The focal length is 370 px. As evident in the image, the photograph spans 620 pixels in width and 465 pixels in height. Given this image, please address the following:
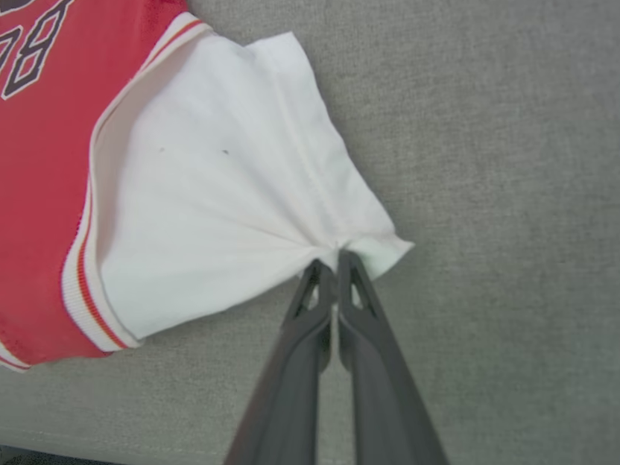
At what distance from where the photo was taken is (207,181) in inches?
6.01

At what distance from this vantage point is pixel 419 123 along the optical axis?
0.475 feet

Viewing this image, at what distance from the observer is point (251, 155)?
15.1 cm

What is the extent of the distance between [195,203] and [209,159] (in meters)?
0.019

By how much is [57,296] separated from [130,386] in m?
0.051

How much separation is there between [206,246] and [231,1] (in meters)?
0.126

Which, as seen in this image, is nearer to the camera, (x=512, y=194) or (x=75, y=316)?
(x=512, y=194)

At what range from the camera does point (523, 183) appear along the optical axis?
12.3 cm

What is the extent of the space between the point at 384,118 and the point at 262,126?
5.0 centimetres

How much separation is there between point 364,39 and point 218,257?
11.1 centimetres

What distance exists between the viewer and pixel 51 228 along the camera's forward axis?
17.1 cm

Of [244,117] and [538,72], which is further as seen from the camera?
[244,117]

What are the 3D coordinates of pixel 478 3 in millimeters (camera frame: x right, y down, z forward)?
(69, -94, 145)

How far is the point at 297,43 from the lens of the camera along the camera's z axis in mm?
157

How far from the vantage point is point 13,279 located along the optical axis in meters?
0.169

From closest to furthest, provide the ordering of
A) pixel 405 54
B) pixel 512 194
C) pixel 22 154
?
pixel 512 194 → pixel 405 54 → pixel 22 154

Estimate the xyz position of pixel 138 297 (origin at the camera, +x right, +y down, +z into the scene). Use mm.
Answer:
(-69, 26, 150)

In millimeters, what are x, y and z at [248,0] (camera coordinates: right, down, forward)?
(-30, -114, 180)

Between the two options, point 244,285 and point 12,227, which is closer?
point 244,285

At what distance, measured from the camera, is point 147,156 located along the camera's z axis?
16.4 cm

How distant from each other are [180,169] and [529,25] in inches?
5.95

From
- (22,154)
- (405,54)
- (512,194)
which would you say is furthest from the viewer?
(22,154)

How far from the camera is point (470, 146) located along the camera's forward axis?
0.448 feet
